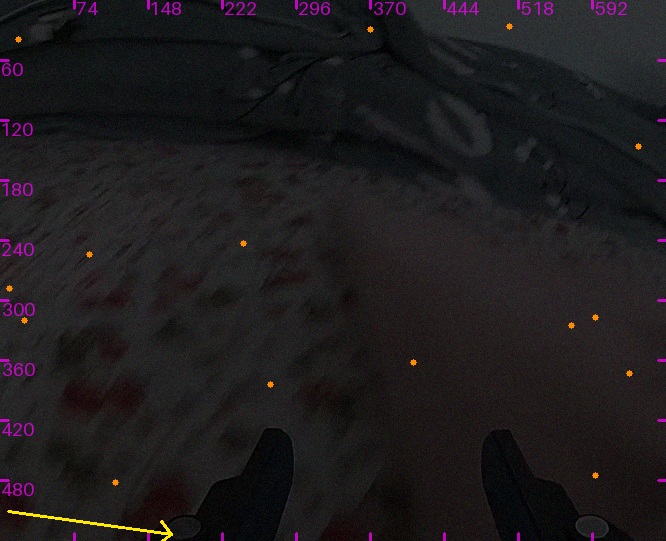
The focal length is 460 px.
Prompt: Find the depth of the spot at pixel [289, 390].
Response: 8.5 in

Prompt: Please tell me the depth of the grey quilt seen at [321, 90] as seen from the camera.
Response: 19.6 in

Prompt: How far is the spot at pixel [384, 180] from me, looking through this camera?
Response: 21.0 in

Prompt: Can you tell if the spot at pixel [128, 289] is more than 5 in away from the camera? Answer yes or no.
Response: yes

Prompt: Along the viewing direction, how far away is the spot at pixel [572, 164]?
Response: 21.5 in

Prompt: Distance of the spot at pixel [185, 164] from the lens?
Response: 18.7 in

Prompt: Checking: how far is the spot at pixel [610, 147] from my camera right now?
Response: 21.0 in

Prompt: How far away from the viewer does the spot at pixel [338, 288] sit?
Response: 12.2 in

